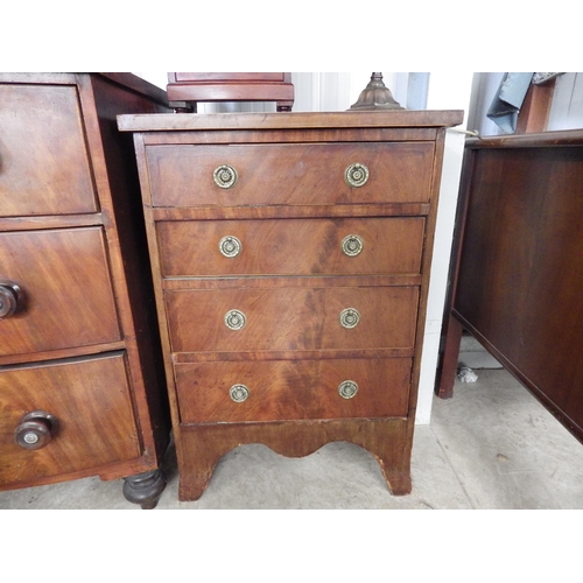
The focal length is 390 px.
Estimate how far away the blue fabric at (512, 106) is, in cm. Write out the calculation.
Edges: (524, 72), (503, 133)
Actual size: about 23.8 cm
Size in pixels = sqrt((524 - 503)^2 + (133 - 72)^2) = 65 px
Depth = focal length * actual size / size in pixels = 390 * 23.8 / 65 = 142.8 cm
